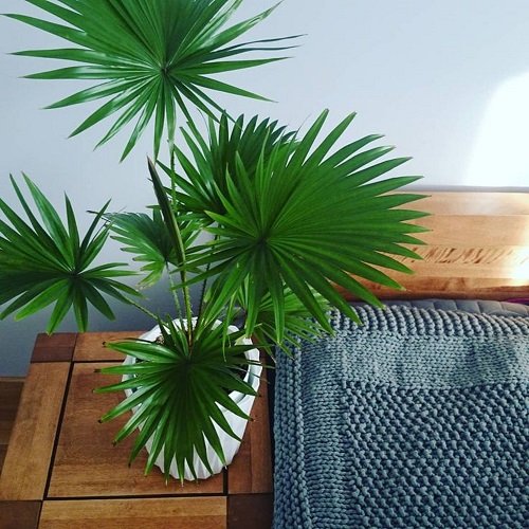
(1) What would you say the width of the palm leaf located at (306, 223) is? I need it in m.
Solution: ~0.32 meters
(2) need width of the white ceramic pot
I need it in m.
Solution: ~0.20 meters
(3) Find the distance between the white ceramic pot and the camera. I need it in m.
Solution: ~1.62 meters
